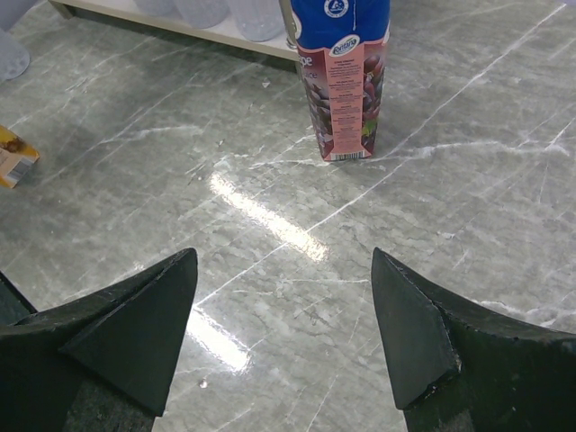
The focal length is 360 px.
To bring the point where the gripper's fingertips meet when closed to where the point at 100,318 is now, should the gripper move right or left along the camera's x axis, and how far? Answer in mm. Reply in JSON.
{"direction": "left", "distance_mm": 39}

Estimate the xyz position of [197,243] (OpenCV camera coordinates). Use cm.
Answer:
(-11.8, 3.6, 43.2)

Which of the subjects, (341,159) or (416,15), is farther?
(416,15)

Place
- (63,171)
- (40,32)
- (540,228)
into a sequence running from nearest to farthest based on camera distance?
(540,228) < (63,171) < (40,32)

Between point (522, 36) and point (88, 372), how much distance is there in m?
0.561

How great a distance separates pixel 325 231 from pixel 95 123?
0.384m

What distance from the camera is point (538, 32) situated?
442 millimetres

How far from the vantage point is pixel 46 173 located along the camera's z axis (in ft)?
1.677

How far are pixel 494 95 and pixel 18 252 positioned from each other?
0.650 m

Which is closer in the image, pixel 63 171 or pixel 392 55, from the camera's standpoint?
pixel 392 55

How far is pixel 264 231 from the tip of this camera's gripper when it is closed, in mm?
274

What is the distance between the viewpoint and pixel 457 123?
0.422 meters

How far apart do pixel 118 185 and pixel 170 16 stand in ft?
0.788

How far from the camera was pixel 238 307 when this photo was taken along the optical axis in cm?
39.9

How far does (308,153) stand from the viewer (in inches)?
17.51

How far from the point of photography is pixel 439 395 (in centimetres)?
7.8

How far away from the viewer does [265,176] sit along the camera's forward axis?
44.5cm

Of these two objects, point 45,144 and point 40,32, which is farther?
point 40,32

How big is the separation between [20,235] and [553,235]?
65.9 cm

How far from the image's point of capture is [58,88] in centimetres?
56.2

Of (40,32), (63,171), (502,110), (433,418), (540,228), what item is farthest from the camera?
(40,32)

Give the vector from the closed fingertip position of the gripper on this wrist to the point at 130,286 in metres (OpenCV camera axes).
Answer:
(-0.041, 0.002, -0.049)

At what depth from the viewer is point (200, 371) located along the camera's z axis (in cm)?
38.4

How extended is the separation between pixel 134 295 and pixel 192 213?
0.363 metres

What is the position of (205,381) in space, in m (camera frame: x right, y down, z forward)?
(-0.096, 0.180, 0.379)

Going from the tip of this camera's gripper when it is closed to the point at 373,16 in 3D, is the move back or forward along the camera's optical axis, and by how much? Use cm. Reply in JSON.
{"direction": "forward", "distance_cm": 9.3}

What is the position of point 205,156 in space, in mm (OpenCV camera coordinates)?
(-118, -77, 471)
